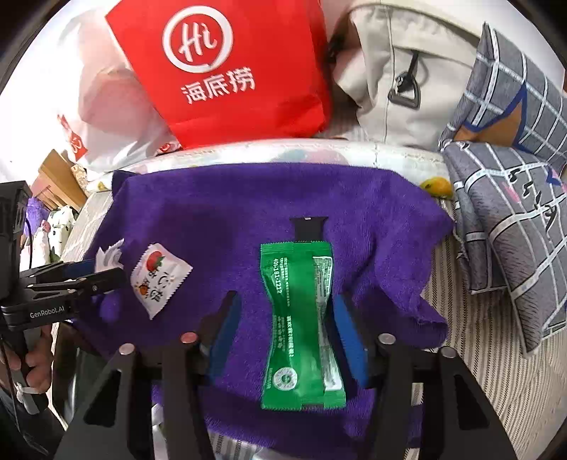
Seen from the camera, point 432,295 lies at a depth of 141 millimeters.
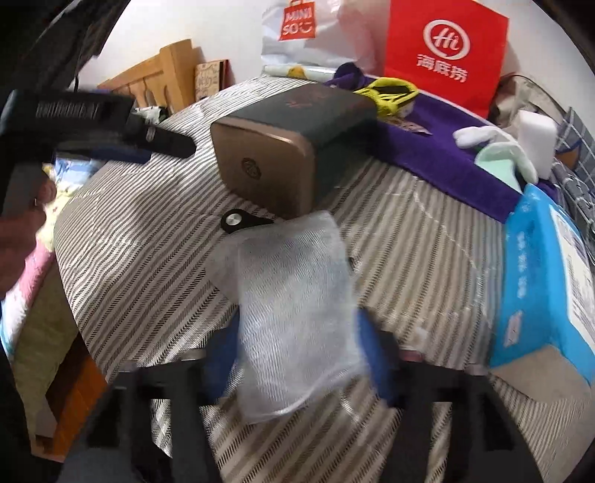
Seen from the camera, point 454,333 lies at a depth of 113 millimeters.
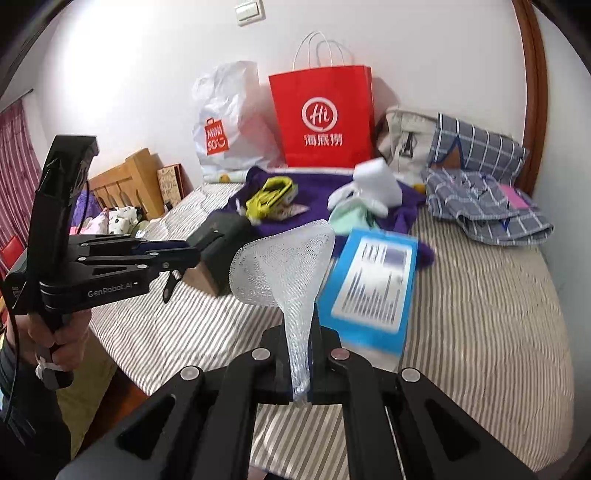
Seen from the camera, point 305,236 lies at a depth of 150 millimeters.
